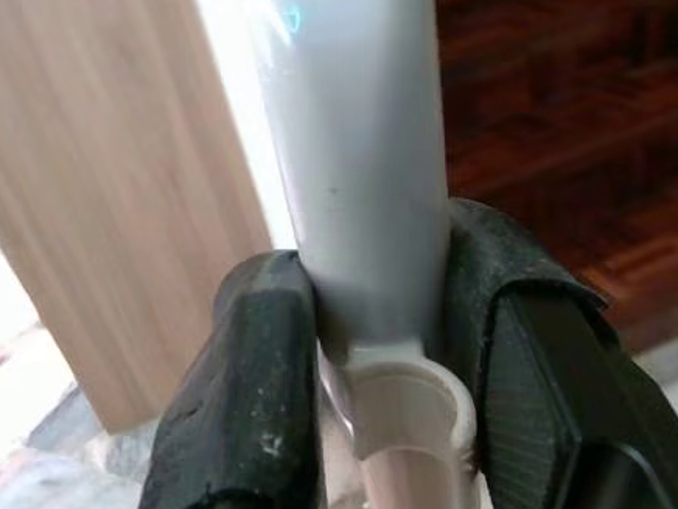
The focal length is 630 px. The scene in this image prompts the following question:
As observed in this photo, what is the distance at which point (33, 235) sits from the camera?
3.488 feet

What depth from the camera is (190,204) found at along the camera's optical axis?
1120 millimetres

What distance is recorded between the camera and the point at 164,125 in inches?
40.92

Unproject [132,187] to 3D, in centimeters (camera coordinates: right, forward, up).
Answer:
(-35.1, 107.4, 11.4)

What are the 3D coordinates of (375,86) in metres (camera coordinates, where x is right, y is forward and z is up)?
(0.004, 0.068, 0.018)

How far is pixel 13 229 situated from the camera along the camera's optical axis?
1.047m

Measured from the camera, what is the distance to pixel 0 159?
99.0 centimetres

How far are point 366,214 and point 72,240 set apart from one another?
1.115 metres

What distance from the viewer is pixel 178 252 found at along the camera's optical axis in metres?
1.159

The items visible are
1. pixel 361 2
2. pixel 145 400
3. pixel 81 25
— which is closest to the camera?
pixel 361 2

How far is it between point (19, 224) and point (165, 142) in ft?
0.926

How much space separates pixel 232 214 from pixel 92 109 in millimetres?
294

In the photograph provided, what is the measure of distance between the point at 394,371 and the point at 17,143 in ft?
3.480

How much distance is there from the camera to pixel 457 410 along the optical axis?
0.238 feet

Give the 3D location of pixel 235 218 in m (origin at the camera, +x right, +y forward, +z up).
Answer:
(-0.190, 1.159, 0.065)

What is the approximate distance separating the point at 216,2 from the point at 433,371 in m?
0.863

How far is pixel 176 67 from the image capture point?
1005 mm

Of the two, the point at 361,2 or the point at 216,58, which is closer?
the point at 361,2

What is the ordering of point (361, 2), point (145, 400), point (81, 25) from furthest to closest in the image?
point (145, 400)
point (81, 25)
point (361, 2)

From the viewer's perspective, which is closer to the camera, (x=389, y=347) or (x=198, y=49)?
(x=389, y=347)

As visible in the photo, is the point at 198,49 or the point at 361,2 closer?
the point at 361,2

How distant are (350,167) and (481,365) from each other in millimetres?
26

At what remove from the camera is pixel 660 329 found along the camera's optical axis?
100.4 centimetres
